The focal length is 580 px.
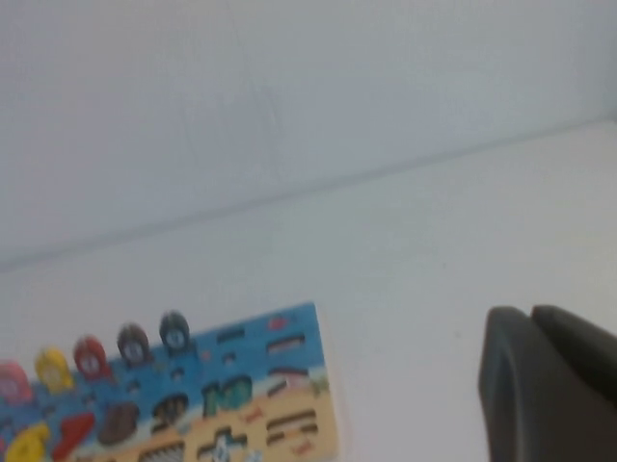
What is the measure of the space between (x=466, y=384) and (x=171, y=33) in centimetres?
52.6

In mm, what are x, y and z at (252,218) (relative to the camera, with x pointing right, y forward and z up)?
(-66, 785, 25)

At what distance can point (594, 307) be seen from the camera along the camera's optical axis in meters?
0.428

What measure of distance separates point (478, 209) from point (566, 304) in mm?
201

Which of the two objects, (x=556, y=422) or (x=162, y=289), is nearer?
(x=556, y=422)

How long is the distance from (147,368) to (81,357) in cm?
6.2

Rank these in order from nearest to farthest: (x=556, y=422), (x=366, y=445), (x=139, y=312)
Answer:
(x=556, y=422)
(x=366, y=445)
(x=139, y=312)

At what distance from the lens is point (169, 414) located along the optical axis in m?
0.454

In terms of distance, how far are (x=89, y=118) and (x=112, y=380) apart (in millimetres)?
375

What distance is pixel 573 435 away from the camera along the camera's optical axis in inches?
2.56

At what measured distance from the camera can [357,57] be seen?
710mm

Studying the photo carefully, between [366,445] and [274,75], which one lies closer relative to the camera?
[366,445]

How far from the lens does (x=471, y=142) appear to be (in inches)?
30.24

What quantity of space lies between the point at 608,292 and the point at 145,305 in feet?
1.473

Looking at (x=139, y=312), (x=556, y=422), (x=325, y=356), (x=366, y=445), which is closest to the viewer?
(x=556, y=422)

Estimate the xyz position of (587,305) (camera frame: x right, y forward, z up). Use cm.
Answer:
(21.1, 43.2, -5.0)

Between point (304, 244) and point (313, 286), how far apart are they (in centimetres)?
10.1

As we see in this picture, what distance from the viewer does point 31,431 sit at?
1.581 feet

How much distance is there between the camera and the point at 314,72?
0.719 metres

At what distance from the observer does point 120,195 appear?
0.805m

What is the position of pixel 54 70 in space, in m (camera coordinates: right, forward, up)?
(-0.300, 0.716, 0.204)

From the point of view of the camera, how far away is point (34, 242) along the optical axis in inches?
33.12

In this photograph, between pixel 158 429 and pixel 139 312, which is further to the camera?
pixel 139 312
